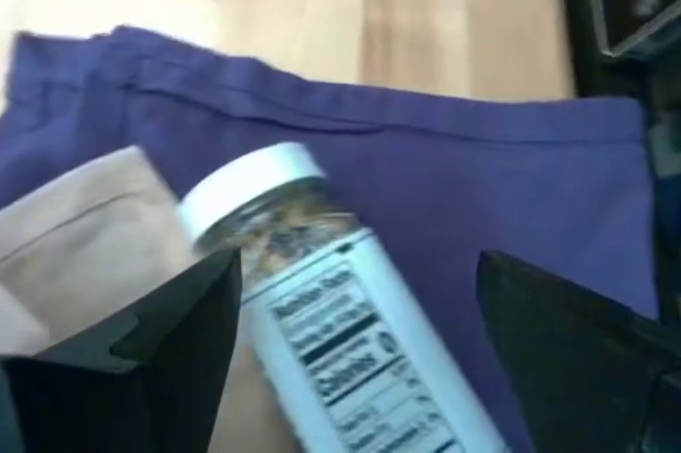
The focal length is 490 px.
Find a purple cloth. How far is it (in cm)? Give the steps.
Position in the image: (451, 169)
Endpoints: (11, 72), (656, 306)
Apparent size = √((656 - 11)² + (306 - 72)²) = 686 px
True size ≈ 23.0 cm
Distance from the camera = focal length × true size / apparent size = 490 × 23.0 / 686 = 16.4 cm
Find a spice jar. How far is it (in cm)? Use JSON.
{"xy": [324, 310], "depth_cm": 12.0}
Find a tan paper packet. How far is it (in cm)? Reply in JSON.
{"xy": [84, 235], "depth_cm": 14.5}
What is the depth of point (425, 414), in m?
0.11
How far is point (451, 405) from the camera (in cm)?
11.6
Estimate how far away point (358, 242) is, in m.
0.13
